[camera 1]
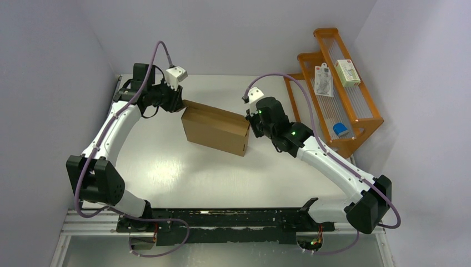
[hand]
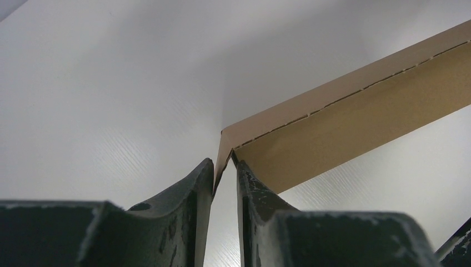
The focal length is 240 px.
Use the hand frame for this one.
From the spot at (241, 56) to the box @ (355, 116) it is 22.4 centimeters.
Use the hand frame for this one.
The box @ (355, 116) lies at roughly 17.9 centimeters from the camera.
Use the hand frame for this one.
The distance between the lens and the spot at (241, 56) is 36.0 centimeters.
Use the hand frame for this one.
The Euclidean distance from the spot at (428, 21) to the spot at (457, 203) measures 28.9 centimeters.
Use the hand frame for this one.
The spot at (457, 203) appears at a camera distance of 37.2 centimeters.
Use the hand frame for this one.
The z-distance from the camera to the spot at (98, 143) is 34.9 centimeters.
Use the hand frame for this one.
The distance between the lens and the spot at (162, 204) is 7.8 centimeters.
